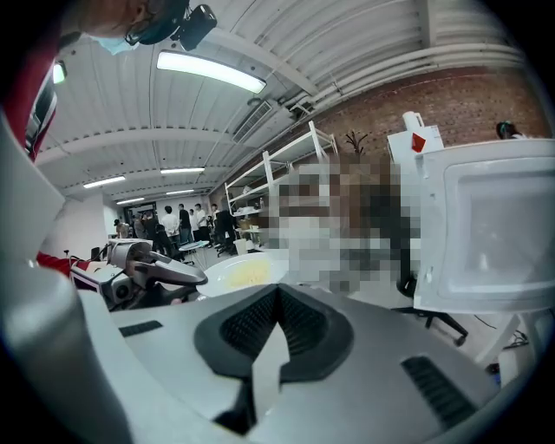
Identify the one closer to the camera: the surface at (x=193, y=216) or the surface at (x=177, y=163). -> the surface at (x=177, y=163)
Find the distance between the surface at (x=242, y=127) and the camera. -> 194 cm
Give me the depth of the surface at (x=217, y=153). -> 290 cm
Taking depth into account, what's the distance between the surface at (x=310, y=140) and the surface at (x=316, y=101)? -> 65 cm
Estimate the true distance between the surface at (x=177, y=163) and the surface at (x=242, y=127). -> 213 cm
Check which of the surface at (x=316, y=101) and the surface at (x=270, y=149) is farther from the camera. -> the surface at (x=270, y=149)
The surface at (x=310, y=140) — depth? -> 145 cm
